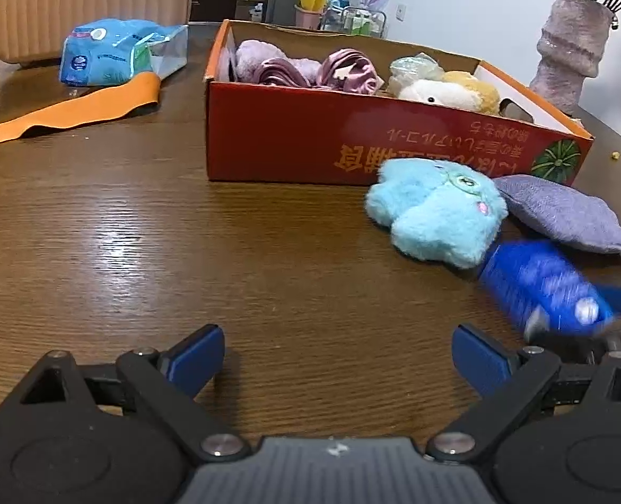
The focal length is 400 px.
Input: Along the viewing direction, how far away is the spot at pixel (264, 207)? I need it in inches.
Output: About 9.7 in.
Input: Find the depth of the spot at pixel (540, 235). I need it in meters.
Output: About 0.272 m.
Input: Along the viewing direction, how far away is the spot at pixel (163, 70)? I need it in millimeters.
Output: About 379 mm.
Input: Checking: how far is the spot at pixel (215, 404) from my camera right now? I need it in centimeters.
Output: About 14.8 cm.
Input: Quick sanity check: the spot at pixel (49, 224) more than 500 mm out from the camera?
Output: Nope.
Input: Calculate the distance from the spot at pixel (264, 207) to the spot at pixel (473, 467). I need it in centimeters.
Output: About 21.0 cm.
